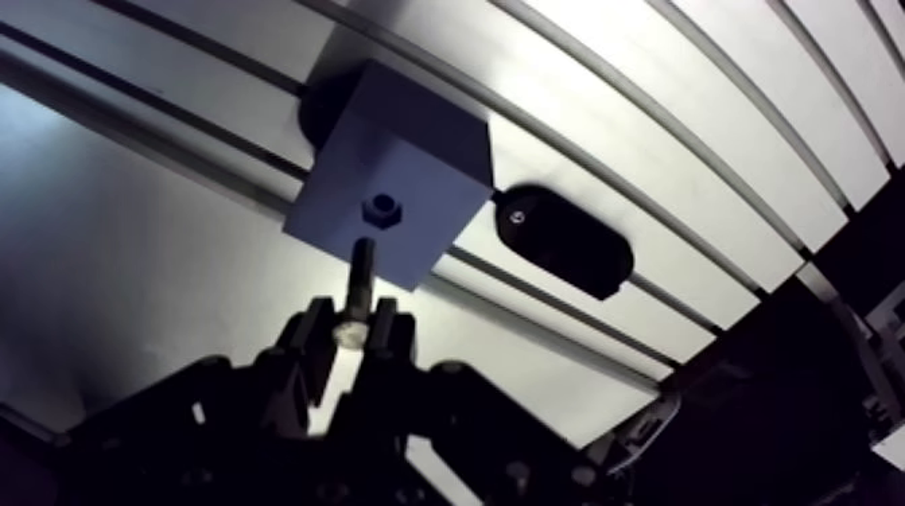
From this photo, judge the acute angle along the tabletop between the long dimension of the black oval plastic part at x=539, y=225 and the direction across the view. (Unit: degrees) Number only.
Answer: 19
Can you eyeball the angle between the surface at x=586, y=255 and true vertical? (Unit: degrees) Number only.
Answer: 29
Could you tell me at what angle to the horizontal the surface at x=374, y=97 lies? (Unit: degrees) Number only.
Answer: 87
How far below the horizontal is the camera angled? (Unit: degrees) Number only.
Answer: 54
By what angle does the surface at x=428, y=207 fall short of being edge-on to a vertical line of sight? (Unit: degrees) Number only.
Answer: 88
